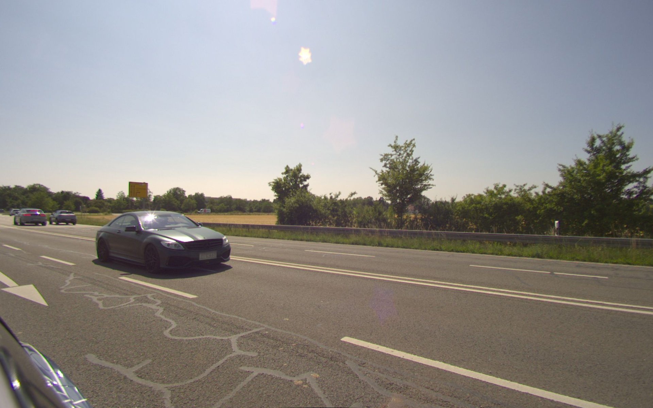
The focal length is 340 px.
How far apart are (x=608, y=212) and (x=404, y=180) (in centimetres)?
998

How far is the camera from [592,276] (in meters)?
7.63

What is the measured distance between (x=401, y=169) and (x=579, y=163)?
9.62 meters

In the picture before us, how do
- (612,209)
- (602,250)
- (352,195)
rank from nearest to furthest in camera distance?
(602,250) → (612,209) → (352,195)

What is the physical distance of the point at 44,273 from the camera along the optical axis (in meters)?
8.08

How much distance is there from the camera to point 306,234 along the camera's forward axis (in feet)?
62.8

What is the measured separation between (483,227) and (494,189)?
8.29 ft

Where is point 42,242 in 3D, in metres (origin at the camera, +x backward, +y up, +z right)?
(-16.13, -1.85, -13.25)

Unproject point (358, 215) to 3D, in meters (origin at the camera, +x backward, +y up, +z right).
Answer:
(-23.83, -0.84, 2.64)

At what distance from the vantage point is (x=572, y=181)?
15.7 metres

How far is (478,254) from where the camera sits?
1311 cm

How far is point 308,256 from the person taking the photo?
1107 cm

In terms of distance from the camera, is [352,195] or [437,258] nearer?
[437,258]

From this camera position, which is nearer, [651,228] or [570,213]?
[651,228]

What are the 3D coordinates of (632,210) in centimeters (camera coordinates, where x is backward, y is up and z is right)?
(-1537, -32, 1411)

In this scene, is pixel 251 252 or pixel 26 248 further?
pixel 26 248

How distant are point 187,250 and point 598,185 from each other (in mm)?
16779

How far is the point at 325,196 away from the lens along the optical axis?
83.4ft

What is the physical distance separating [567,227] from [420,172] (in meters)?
8.17

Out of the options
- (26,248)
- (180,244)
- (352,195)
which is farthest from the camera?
(352,195)

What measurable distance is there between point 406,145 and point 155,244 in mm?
16655

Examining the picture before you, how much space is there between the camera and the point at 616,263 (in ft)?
35.0

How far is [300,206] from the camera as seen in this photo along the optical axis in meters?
24.3
